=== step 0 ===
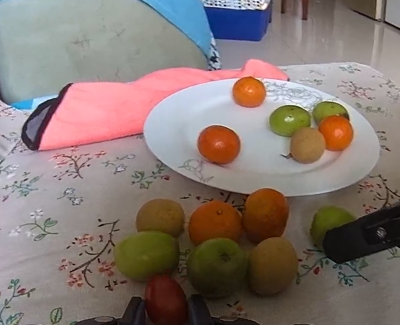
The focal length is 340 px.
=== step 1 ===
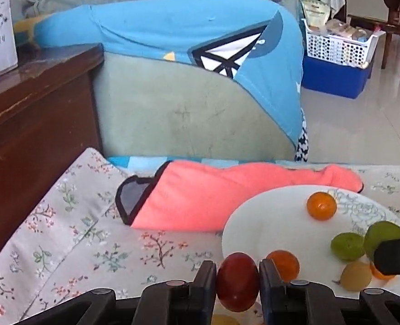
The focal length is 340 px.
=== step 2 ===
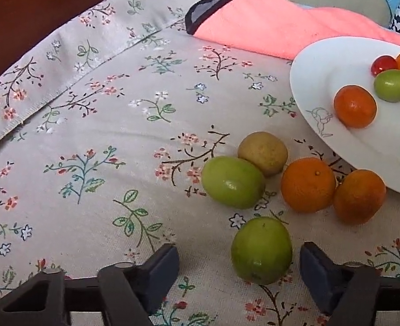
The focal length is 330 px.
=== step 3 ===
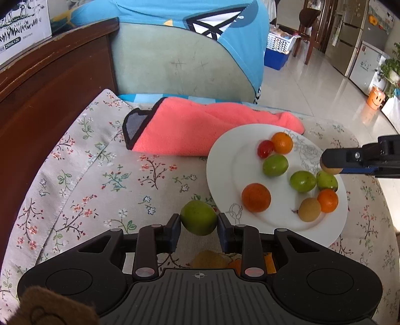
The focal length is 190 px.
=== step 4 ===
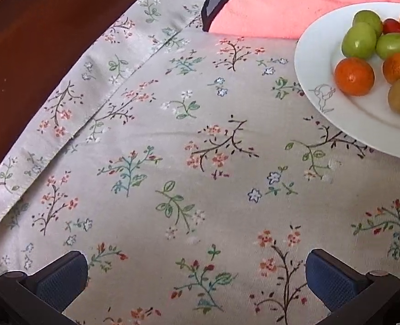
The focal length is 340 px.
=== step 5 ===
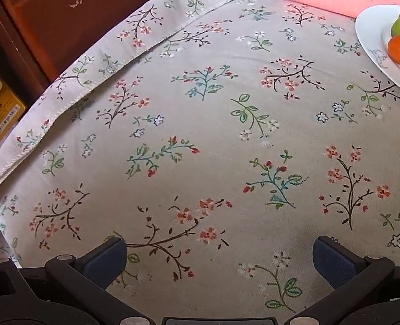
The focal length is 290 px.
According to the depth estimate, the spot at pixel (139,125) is 0.235 meters from the camera.
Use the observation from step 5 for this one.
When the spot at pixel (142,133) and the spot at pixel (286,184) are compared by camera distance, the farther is the spot at pixel (142,133).
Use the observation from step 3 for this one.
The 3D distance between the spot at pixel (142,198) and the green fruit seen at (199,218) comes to 0.095 meters.
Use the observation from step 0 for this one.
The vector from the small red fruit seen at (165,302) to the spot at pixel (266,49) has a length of 1.700 meters.
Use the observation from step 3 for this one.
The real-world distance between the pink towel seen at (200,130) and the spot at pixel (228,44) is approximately 0.181 meters.
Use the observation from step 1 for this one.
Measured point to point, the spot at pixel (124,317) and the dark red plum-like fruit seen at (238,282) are 0.052 meters apart.
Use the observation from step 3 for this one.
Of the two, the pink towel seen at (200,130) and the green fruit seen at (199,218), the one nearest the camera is the green fruit.
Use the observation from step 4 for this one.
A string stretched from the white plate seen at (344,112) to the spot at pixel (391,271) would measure 0.116 meters.
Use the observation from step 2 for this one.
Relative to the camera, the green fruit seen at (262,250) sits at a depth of 0.143 meters.
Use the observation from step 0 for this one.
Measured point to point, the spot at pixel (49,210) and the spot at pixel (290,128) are 0.203 meters apart.
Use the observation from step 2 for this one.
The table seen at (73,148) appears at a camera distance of 0.225 meters.
